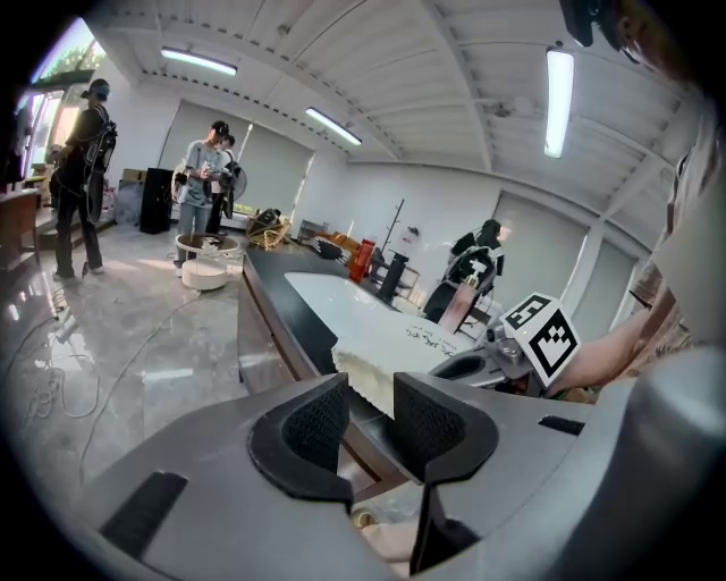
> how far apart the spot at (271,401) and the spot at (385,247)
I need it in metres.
3.65m
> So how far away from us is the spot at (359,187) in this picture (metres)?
4.13m
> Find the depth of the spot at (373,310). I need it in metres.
0.58m
